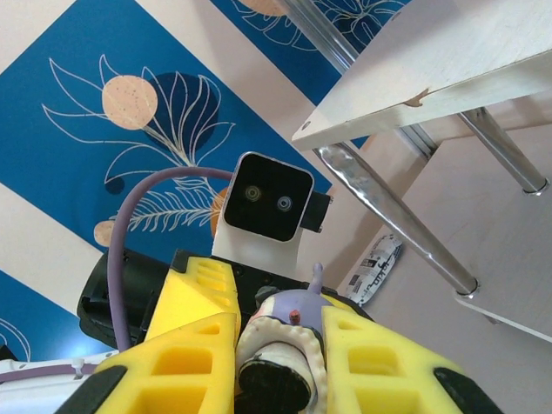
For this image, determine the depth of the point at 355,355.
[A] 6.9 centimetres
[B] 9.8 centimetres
A
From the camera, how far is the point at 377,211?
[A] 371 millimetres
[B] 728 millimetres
A
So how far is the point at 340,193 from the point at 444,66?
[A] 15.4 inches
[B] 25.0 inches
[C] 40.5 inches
B
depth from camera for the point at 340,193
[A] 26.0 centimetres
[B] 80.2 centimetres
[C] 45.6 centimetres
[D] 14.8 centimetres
B
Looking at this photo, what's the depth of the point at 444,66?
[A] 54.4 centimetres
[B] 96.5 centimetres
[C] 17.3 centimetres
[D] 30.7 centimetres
C
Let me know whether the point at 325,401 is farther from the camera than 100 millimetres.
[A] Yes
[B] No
B
